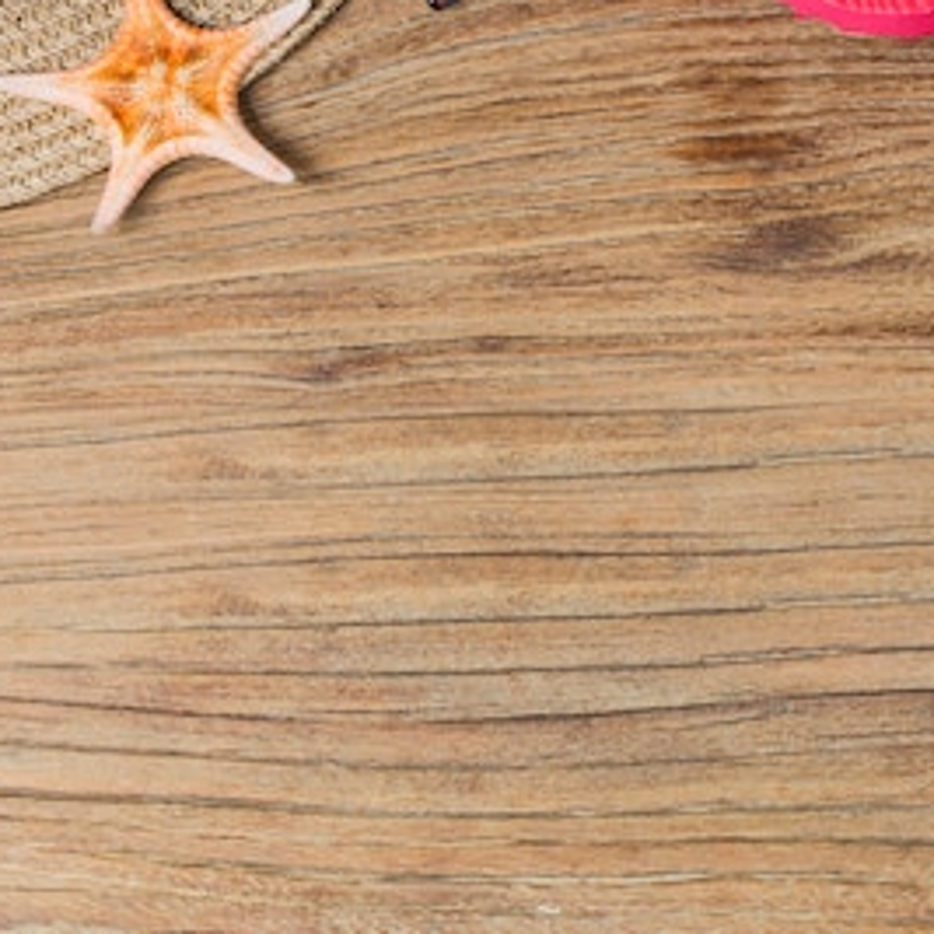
I want to know how far the orange starfish @ (166, 92) is from the camera. I need it in millimeters. Roughly is fine.
693

